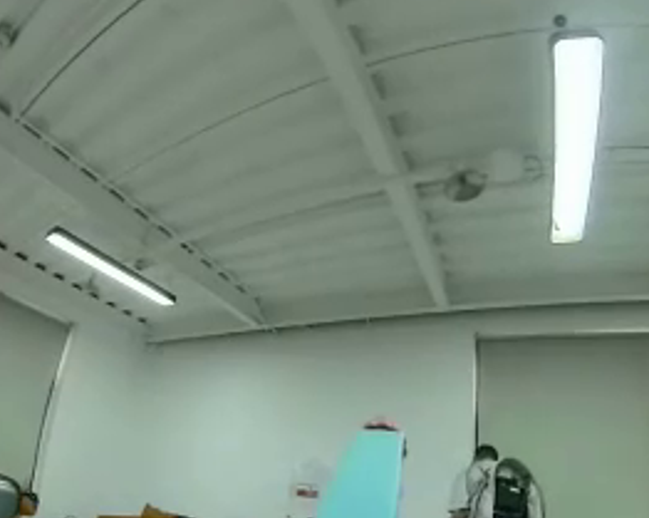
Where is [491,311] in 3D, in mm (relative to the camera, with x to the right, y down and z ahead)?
(1435, 389, 3036)

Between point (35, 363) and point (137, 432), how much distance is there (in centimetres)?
144.0

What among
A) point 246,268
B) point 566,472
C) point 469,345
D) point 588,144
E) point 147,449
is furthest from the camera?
point 147,449

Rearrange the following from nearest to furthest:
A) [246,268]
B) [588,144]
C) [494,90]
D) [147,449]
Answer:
[588,144] < [494,90] < [246,268] < [147,449]

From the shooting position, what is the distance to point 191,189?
2.563 meters

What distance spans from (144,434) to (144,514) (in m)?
1.026

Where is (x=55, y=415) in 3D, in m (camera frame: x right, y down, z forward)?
(-3.018, 1.481, 3.429)

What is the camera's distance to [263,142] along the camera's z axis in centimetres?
219.2

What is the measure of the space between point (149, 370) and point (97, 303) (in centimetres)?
105.4

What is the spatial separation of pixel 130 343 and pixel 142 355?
236mm

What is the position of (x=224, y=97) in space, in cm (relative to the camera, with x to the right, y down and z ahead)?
(-50.7, -83.8, 196.8)

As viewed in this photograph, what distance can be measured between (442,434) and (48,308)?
169.90 inches

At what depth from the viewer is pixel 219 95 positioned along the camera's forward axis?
6.407ft

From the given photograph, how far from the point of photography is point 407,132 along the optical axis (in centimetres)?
198.9

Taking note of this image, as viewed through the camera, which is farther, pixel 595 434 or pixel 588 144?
pixel 595 434

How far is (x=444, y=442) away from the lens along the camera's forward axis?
2543 mm

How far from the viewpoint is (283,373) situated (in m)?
3.566

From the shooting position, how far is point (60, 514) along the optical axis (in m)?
2.984

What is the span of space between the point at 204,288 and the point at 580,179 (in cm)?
287.5

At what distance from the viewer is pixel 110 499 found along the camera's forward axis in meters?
3.489

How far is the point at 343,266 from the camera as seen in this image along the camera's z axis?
3.137 meters

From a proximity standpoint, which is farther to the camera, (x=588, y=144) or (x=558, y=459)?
(x=558, y=459)

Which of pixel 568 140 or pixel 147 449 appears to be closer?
pixel 568 140
